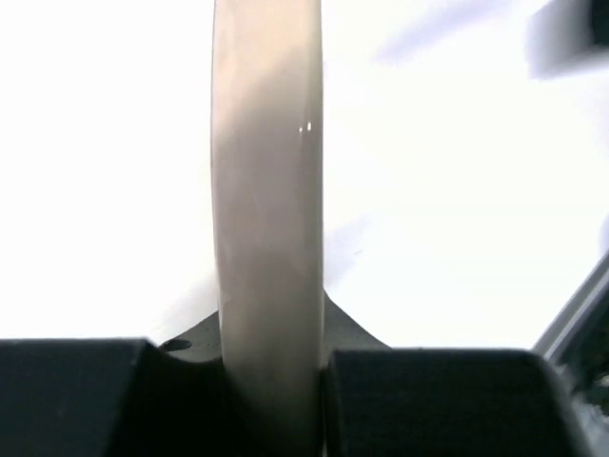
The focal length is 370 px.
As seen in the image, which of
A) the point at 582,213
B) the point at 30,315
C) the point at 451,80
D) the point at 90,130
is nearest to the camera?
the point at 30,315

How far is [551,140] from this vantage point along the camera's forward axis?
371 mm

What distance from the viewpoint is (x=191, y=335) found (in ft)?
0.27

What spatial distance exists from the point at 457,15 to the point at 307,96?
0.36 meters

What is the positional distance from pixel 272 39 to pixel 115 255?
0.18m

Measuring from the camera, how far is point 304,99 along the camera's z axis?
0.06 meters

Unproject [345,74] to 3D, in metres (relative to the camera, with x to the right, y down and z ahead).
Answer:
(0.033, -0.120, 0.285)

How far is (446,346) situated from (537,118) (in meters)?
0.25

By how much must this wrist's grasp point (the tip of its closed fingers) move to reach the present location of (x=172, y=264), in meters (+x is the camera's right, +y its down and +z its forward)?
(-0.069, 0.002, 0.065)

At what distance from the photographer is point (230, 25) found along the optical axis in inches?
2.57

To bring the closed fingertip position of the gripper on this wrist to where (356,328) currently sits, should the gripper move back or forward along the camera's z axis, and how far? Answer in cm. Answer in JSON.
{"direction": "back", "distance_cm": 6.3}

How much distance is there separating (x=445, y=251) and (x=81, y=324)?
25.1cm

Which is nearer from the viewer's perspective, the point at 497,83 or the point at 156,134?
the point at 156,134

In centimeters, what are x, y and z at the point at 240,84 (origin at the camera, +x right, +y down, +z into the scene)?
(-1.1, -2.5, 6.4)

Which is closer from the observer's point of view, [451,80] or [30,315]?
[30,315]

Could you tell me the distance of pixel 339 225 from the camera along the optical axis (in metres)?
0.26

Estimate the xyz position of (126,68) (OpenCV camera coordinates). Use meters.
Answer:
(-0.107, -0.098, 0.223)

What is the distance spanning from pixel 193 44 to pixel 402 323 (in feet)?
0.78

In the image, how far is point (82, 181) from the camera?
20.4 cm

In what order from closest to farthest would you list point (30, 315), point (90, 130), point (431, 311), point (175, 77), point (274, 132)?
point (274, 132) → point (30, 315) → point (90, 130) → point (175, 77) → point (431, 311)

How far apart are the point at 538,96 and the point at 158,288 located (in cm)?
39.8

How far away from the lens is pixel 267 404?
63 millimetres

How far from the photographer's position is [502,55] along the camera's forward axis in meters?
0.36

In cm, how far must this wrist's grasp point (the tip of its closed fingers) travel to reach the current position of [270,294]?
8.9

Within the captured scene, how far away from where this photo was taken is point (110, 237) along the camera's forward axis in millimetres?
205

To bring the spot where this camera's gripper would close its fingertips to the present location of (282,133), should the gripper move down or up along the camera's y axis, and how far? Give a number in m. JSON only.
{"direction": "up", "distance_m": 0.034}

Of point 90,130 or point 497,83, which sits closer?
point 90,130
